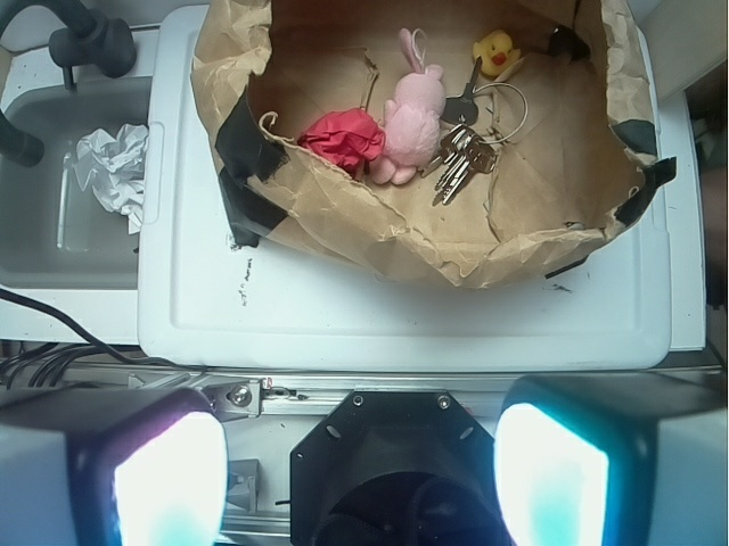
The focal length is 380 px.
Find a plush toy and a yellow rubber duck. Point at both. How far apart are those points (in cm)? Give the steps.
Plush toy: pixel (414, 110), depth ≈ 25.6 cm
Yellow rubber duck: pixel (497, 51), depth ≈ 27.0 cm
Gap across the image ≈ 8.6 cm
Depth gap = 27.0 − 25.6 = 1.4 cm
Total distance = √(gap across the image² + depth gap²) = √(8.6² + 1.4²) = 8.7 cm
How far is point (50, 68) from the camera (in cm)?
31.7
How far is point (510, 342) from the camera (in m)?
0.279
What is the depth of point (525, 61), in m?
0.289
